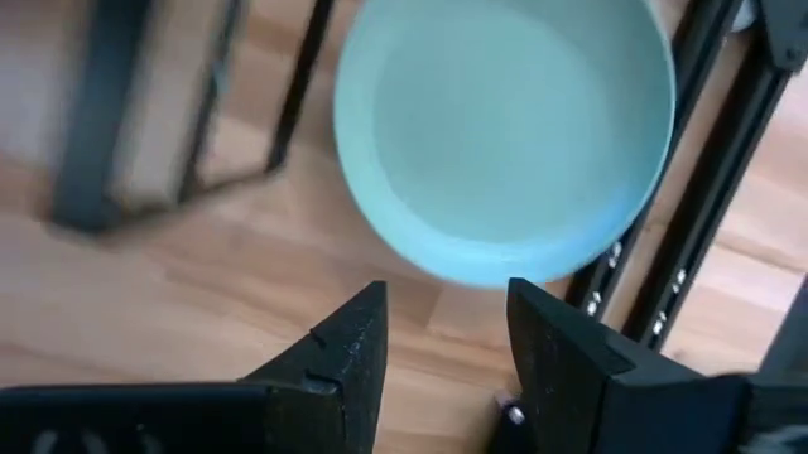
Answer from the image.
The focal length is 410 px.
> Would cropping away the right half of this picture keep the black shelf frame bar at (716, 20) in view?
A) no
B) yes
A
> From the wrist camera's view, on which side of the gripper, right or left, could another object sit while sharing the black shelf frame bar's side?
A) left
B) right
B
